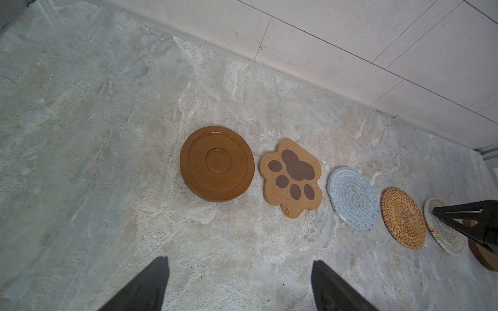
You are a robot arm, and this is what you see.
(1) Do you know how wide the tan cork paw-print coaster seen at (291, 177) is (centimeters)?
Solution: The real-world width of the tan cork paw-print coaster seen at (291, 177) is close to 11.9 centimeters.
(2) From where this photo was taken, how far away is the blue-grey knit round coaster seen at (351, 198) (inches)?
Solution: The blue-grey knit round coaster seen at (351, 198) has a depth from the camera of 12.3 inches.
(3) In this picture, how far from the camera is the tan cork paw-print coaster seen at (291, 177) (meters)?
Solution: Seen from the camera, the tan cork paw-print coaster seen at (291, 177) lies at a depth of 0.288 meters.
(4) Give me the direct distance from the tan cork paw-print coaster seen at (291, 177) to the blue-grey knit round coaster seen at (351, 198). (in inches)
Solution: The straight-line distance between the tan cork paw-print coaster seen at (291, 177) and the blue-grey knit round coaster seen at (351, 198) is 4.9 inches.
